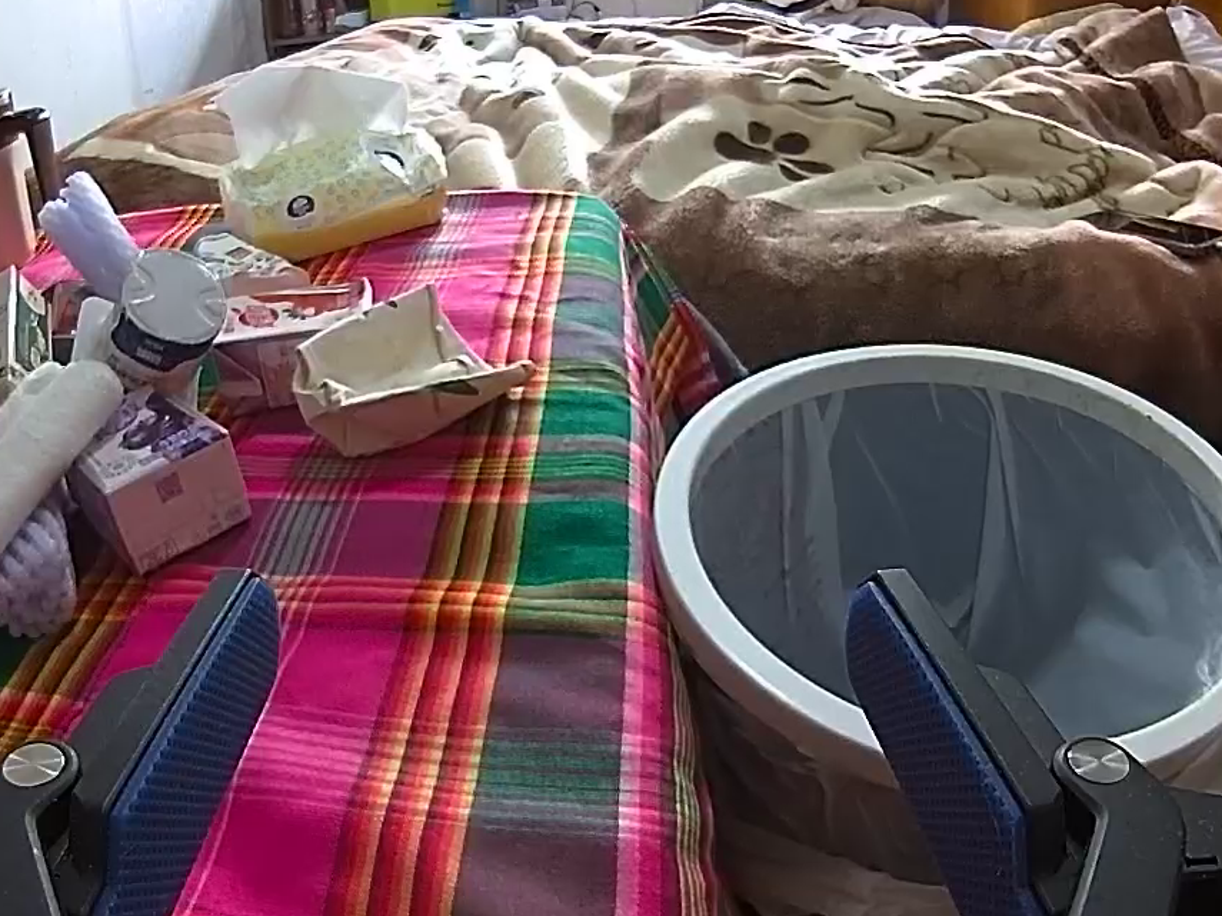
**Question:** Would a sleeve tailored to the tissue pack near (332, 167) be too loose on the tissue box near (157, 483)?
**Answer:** Yes.

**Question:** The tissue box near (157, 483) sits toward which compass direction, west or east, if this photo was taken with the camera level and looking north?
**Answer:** West.

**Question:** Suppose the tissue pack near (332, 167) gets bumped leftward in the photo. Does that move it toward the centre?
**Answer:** No.

